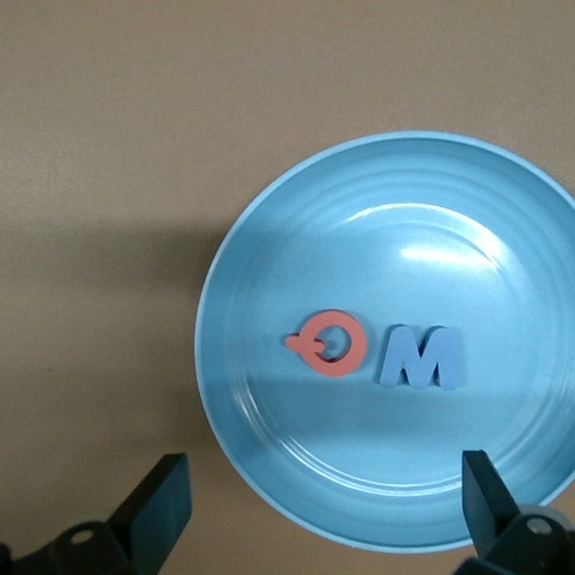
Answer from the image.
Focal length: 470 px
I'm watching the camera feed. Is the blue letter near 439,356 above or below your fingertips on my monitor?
above
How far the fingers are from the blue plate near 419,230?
approx. 11.6 cm
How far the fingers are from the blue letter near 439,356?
approx. 8.5 cm
